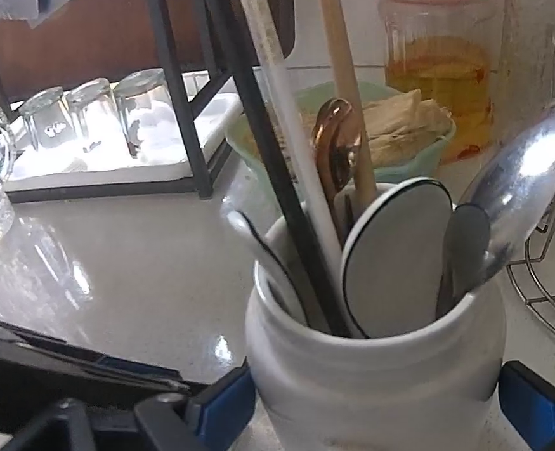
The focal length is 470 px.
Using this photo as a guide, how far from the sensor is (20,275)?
0.371 m

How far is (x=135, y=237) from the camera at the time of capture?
14.81 inches

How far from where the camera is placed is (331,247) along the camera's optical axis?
117mm

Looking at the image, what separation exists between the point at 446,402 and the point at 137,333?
0.770 feet

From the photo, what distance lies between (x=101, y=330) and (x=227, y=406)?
22.0 centimetres

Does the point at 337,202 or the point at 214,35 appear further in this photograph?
the point at 214,35

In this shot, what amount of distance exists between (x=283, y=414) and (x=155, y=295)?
8.59 inches

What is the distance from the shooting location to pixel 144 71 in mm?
425

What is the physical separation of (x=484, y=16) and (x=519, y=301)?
0.222 m

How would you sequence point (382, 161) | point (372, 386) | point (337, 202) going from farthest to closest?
point (382, 161), point (337, 202), point (372, 386)

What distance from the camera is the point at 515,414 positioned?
4.03 inches

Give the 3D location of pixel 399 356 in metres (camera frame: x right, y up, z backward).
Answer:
(0.026, -0.029, -0.097)

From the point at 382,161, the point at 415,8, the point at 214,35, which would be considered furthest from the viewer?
the point at 214,35

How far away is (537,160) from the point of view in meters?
0.099

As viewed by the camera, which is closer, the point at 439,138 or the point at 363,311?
the point at 363,311

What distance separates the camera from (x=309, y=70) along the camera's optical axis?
49.2 cm

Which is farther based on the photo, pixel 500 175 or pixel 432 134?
pixel 432 134

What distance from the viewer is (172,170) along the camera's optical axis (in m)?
0.408

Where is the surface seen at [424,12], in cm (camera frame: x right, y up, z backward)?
(10.6, 16.6, -32.2)

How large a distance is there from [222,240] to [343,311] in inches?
9.59

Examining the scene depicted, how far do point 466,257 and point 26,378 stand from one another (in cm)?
12.5

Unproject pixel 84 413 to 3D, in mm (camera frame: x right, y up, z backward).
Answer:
(-40, -36, -82)

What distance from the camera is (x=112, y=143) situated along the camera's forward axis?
0.462 m
